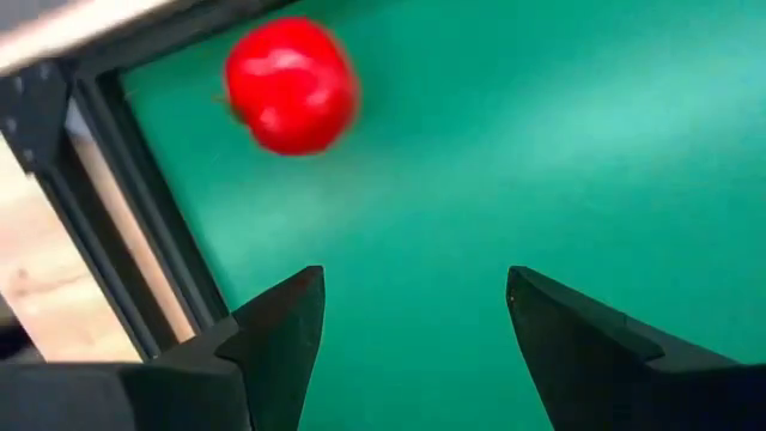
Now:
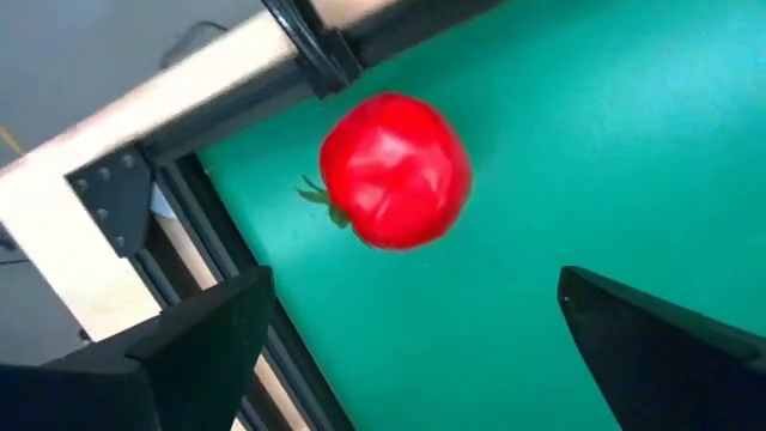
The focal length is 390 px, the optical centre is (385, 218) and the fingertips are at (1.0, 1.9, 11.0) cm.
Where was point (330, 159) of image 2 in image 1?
[233, 67]
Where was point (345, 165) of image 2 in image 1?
[244, 69]
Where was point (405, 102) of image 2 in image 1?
[302, 23]
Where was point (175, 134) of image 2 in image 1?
[95, 51]
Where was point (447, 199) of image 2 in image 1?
[333, 109]
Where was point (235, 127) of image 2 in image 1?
[154, 48]
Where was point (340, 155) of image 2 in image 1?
[241, 61]
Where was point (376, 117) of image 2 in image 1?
[274, 32]
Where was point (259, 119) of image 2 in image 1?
[177, 41]
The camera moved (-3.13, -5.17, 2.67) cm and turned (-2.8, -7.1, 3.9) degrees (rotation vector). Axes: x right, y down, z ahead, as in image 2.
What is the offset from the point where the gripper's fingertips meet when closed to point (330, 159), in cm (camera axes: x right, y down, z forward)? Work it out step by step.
In image 1: (233, 67)
Lens distortion: small
Without the rotation = (233, 67) rotated by (2.8, 7.1, -3.9) degrees = (274, 60)
Shift in y = 60 − 159 = -99 px
Pixels from centre = 60 − 218 = -158 px
Depth = (focal length × move down − pixels from centre × move ahead) / shift = (390 × (-5.17) − (-158) × 2.67) / (-99) = (-2016.3 − (-421.86)) / (-99) = -1594.44 / (-99) = 16.1 cm
Right of the camera = (x − centre x) × depth / focal length = (330 − 385) × 16.1 / 390 = -2.3 cm
Down from the camera = (y − centre y) × depth / focal length = (159 − 218) × 16.1 / 390 = -2.4 cm
Offset = (right, down, depth) − fingertips = (-2.3, -2.4, 16.1) − (1.0, 1.9, 11.0) = (-3.3, -4.3, 5.1) cm
Would the fingertips close on that exact spot? no
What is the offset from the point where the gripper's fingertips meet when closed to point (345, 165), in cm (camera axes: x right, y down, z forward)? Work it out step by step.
In image 1: (244, 69)
Lens distortion: small
Without the rotation = (244, 69) rotated by (2.8, 7.1, -3.9) degrees = (284, 61)
Shift in y = 61 − 165 = -104 px
Pixels from centre = 61 − 218 = -157 px
Depth = (focal length × move down − pixels from centre × move ahead) / shift = (390 × (-5.17) − (-157) × 2.67) / (-104) = (-2016.3 − (-419.19)) / (-104) = -1597.11 / (-104) = 15.4 cm
Right of the camera = (x − centre x) × depth / focal length = (345 − 385) × 15.4 / 390 = -1.6 cm
Down from the camera = (y − centre y) × depth / focal length = (165 − 218) × 15.4 / 390 = -2.1 cm
Offset = (right, down, depth) − fingertips = (-1.6, -2.1, 15.4) − (1.0, 1.9, 11.0) = (-2.6, -4.0, 4.4) cm
Would the fingertips close on that exact spot? no
